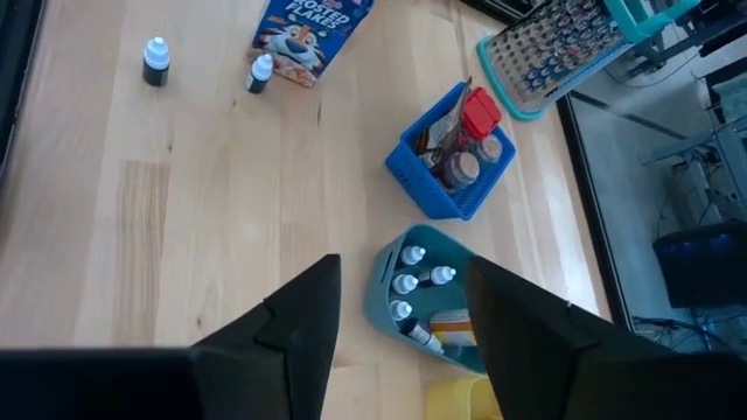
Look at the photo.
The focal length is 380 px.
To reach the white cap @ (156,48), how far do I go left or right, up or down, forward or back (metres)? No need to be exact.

Left: 0.18 m / up: 0.07 m / forward: 0.23 m.

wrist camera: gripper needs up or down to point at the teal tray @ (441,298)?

Down.

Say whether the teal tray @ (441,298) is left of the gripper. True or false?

False.

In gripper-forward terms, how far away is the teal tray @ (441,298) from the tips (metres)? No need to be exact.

0.26 m.

